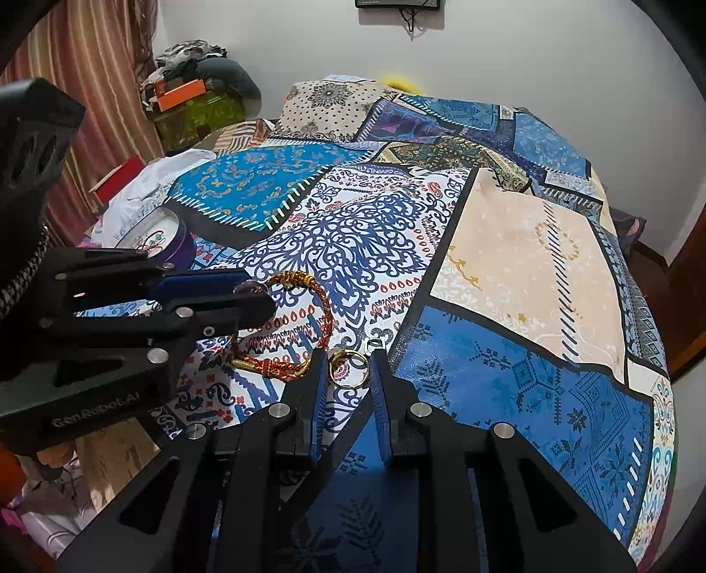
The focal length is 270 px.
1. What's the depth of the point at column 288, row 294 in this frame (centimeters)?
14.9 centimeters.
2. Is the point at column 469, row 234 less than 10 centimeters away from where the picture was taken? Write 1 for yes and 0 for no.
0
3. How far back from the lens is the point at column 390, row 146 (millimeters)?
389 millimeters.
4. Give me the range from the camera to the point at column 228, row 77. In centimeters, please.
110.3 centimeters.
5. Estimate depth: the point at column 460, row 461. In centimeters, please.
5.5 centimeters.
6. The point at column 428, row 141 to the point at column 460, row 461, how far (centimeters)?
45.0 centimeters.
